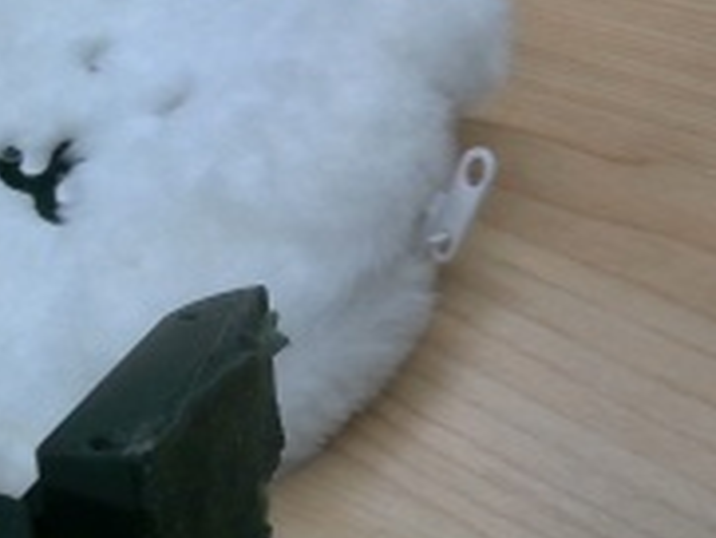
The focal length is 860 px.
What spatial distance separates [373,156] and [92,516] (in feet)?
0.30

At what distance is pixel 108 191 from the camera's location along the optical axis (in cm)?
16.0

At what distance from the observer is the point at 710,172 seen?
0.17 m

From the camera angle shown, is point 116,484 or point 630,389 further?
point 630,389

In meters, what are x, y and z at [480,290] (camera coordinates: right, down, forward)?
(0.024, 0.004, 0.165)

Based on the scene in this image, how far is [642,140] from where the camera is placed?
17.6 centimetres

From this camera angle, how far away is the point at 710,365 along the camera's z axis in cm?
14.5

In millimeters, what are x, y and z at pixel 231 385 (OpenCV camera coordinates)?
(-11, 11, 81)

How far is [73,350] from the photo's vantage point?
5.96 inches

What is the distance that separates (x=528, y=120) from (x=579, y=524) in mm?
90

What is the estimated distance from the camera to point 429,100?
0.16 meters

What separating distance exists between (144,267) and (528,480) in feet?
0.24

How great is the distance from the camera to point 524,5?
0.679ft

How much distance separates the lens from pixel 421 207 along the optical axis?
150 millimetres

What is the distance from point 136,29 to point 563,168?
90 millimetres

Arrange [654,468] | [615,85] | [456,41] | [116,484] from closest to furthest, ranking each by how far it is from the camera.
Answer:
[116,484] → [654,468] → [456,41] → [615,85]

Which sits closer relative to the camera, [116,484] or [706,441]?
[116,484]

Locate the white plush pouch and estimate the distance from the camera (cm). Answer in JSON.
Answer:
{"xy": [116, 160], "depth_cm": 16.3}
